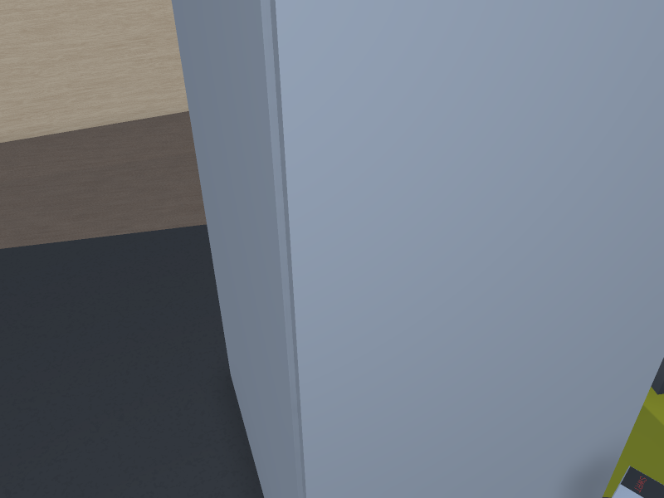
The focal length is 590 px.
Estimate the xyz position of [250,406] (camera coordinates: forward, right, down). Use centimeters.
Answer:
(62.1, -8.7, 16.7)

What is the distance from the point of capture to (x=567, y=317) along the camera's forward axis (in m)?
0.363

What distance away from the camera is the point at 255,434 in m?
0.633

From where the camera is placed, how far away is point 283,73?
21.9 centimetres

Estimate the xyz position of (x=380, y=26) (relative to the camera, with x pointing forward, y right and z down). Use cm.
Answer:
(22.2, 1.8, -8.4)

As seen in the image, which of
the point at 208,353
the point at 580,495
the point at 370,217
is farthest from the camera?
the point at 208,353

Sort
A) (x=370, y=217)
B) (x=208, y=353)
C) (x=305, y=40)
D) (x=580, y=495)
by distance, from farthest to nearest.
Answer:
(x=208, y=353), (x=580, y=495), (x=370, y=217), (x=305, y=40)

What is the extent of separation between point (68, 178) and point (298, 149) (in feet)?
9.103

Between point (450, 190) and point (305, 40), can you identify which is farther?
point (450, 190)

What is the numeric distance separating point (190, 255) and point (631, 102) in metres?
0.917

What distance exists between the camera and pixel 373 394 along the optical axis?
341 millimetres

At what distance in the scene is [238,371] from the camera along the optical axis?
0.684 metres

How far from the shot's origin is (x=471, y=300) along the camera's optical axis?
1.064 feet

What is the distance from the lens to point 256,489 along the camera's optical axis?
702 millimetres

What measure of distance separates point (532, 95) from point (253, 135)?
129mm

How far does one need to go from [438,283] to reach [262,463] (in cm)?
39.0

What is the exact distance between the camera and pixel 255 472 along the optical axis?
2.364 feet

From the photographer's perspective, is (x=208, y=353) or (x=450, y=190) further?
(x=208, y=353)

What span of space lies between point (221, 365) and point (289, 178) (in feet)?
2.204

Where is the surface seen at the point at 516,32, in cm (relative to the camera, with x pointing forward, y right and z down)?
(24.2, 7.6, -8.9)

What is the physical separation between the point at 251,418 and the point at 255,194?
15.84 inches

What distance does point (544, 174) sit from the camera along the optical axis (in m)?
0.291

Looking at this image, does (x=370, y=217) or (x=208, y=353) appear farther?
(x=208, y=353)
